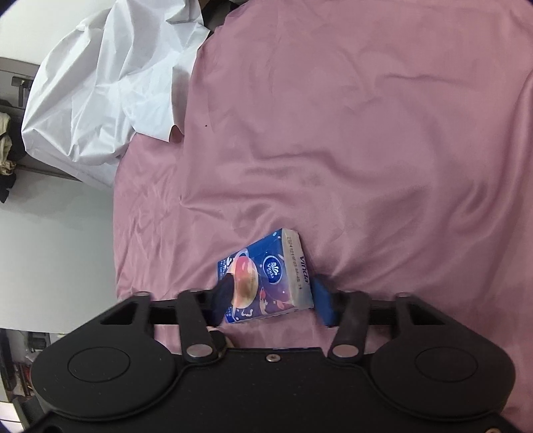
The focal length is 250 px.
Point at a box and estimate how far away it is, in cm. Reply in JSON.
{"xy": [270, 277], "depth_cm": 14.3}
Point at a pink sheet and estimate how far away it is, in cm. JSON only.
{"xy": [372, 128], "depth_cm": 13.6}
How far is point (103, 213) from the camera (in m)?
1.263
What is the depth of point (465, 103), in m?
0.099
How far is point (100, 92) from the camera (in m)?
0.464
